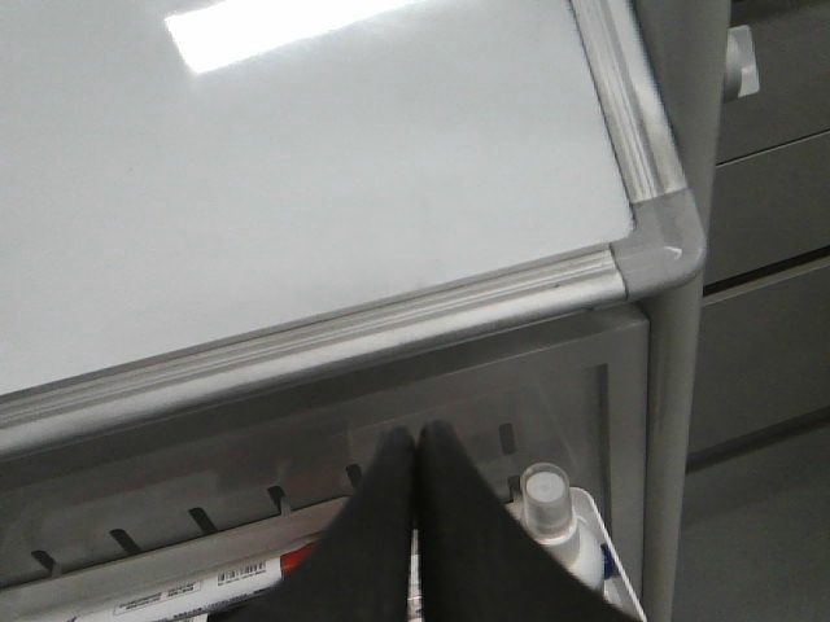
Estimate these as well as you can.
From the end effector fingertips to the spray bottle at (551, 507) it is 14.2 centimetres.
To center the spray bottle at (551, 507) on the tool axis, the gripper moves 5.1 centimetres to the right and 8.8 centimetres down.
